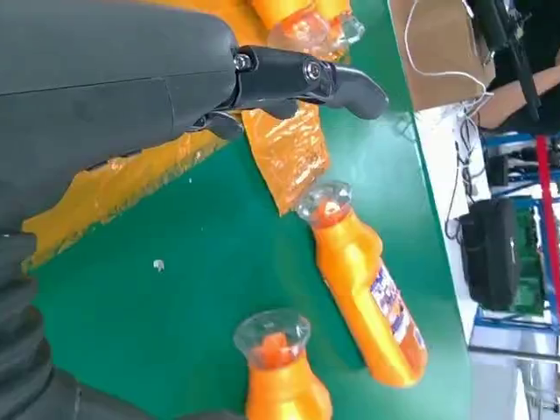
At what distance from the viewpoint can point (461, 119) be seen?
3.017ft

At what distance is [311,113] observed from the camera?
448 millimetres

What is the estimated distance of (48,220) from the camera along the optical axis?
0.760 feet

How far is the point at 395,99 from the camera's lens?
64.5 cm

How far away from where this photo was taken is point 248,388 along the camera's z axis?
13.20 inches

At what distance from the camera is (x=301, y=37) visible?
0.357 meters

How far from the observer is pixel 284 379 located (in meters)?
0.318

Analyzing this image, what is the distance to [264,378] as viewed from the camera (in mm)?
318
